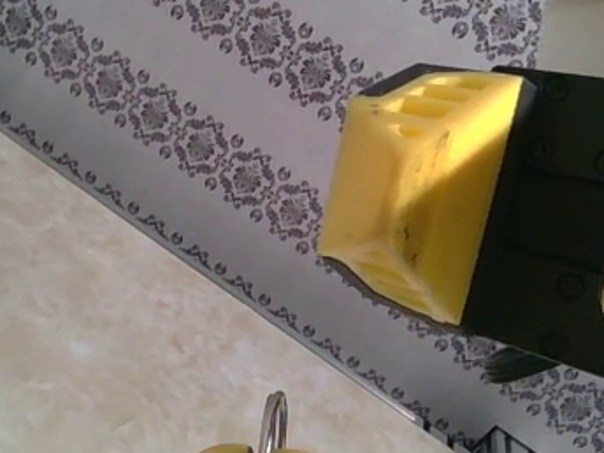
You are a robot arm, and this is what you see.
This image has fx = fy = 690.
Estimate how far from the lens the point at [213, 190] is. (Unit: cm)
approximately 74.1 centimetres

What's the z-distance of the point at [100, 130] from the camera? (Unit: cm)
approximately 74.6 centimetres

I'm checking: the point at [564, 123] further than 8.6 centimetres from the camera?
yes

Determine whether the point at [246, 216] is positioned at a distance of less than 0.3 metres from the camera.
no

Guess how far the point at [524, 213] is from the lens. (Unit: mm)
approximately 173 millimetres

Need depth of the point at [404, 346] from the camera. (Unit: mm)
approximately 751 millimetres

